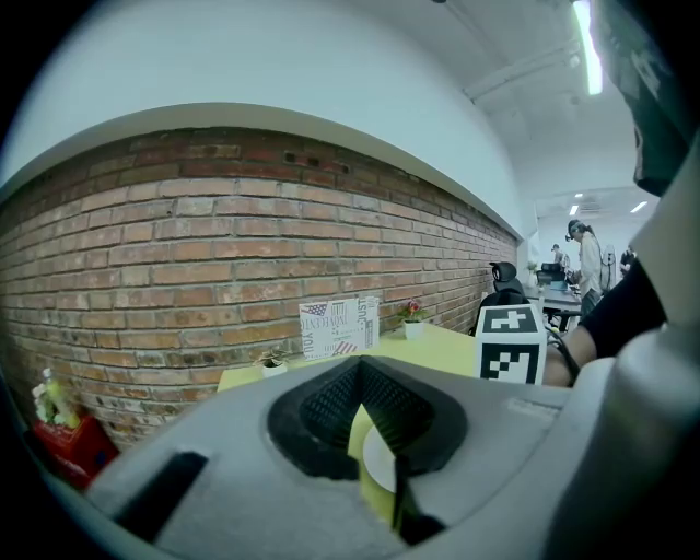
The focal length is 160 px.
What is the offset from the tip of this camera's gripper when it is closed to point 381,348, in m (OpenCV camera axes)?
(0.083, 0.184, 0.418)

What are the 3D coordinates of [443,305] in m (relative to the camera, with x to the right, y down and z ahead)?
(0.496, 0.153, 0.845)

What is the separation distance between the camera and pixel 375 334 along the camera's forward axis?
1.775 ft

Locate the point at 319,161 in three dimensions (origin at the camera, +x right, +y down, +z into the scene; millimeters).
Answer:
(-114, -390, 476)

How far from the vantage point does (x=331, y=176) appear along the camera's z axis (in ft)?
1.65

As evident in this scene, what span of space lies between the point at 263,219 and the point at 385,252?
0.43 m

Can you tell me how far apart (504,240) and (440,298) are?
1.63 metres

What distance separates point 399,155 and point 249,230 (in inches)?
21.99

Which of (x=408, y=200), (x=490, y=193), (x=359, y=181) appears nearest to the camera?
(x=359, y=181)

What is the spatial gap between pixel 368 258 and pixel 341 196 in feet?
0.77

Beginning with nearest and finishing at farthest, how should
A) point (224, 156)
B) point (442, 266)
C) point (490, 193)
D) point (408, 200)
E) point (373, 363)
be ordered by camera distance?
point (373, 363)
point (224, 156)
point (408, 200)
point (442, 266)
point (490, 193)

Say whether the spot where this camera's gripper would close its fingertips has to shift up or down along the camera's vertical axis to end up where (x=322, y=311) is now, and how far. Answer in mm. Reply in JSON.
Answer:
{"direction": "down", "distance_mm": 41}

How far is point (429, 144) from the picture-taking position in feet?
1.78

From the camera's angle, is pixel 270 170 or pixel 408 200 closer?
pixel 270 170

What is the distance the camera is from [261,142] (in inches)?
15.01

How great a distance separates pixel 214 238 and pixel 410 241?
704 millimetres

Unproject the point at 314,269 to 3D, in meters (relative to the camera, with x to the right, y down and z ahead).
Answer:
(-0.120, -0.026, 0.492)

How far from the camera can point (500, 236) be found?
1.43 meters

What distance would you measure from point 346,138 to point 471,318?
1.34 meters

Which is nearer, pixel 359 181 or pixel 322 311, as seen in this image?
pixel 322 311

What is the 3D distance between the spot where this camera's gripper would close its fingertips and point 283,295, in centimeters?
39.8

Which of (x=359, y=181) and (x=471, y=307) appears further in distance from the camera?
(x=471, y=307)

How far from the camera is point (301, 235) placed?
467 millimetres

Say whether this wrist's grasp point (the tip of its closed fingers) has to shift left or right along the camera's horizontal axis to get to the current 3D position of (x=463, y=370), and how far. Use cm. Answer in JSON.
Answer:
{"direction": "right", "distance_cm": 28.0}

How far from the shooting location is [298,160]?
0.44 m

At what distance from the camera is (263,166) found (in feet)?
1.29

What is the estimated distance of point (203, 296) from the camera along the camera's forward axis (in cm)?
34.3
